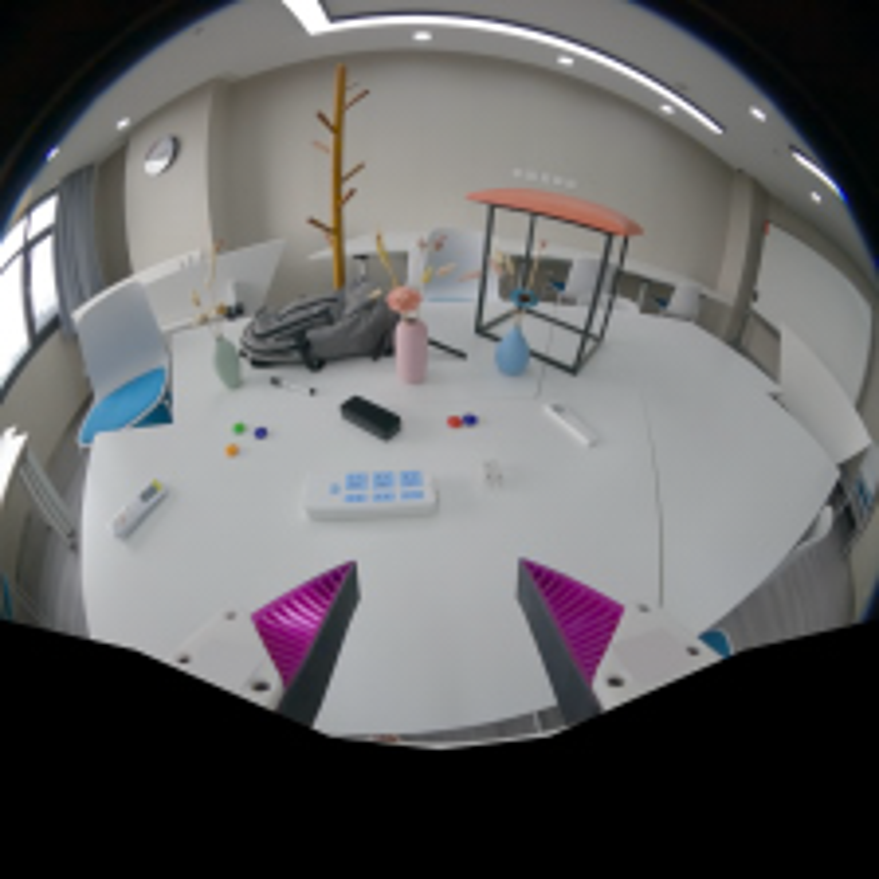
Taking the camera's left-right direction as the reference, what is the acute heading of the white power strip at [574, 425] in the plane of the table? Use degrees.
62°.

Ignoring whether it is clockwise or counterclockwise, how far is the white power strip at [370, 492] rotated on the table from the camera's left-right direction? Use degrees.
6°.

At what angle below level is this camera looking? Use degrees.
43°.

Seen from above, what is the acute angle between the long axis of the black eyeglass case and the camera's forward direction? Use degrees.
61°.

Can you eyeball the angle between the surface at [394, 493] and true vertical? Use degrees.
89°.

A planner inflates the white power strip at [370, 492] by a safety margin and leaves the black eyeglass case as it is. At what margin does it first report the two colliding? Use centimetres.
11 cm.

